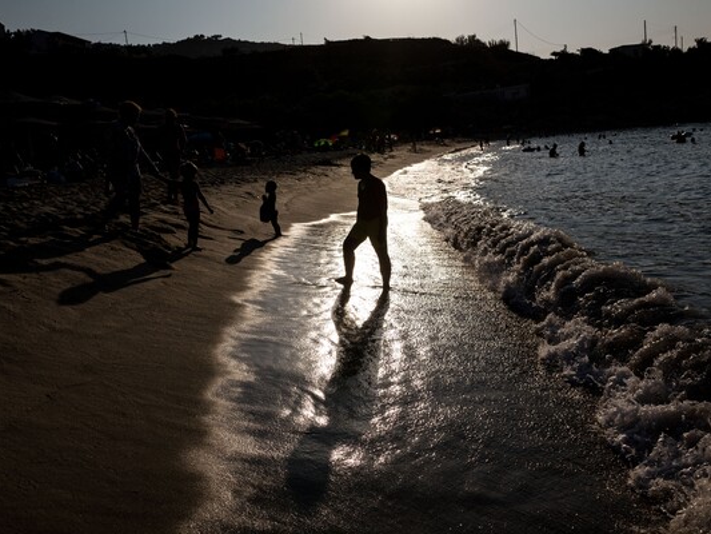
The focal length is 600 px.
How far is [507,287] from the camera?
22.5ft

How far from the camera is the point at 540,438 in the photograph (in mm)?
3334

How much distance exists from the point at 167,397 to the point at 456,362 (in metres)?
2.11

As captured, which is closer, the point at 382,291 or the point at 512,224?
the point at 382,291

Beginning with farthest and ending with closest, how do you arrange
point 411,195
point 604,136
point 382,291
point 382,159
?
point 604,136
point 382,159
point 411,195
point 382,291

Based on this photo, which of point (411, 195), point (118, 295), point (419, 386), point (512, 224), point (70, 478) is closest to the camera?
point (70, 478)

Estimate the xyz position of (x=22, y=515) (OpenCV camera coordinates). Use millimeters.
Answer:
(-1341, 1000, 2385)

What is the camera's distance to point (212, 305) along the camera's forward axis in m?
5.87

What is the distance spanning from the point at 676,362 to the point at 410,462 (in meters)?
2.13

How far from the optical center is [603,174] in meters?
23.6

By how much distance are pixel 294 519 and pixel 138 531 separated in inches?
24.9

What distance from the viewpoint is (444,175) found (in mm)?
26085

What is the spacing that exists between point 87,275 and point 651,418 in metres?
5.12

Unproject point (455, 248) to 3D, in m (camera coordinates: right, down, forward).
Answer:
(1.65, -0.30, 9.85)

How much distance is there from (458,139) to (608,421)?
6574cm

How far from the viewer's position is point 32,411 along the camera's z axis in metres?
3.23

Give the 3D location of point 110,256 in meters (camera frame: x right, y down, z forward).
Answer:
(-2.81, -0.11, 6.79)

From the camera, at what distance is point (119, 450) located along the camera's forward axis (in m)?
2.97

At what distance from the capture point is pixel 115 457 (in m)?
2.91

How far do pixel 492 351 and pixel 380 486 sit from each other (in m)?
2.22

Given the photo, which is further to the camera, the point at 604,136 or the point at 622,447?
the point at 604,136

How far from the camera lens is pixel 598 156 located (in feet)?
113

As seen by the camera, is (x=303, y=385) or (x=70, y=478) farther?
(x=303, y=385)
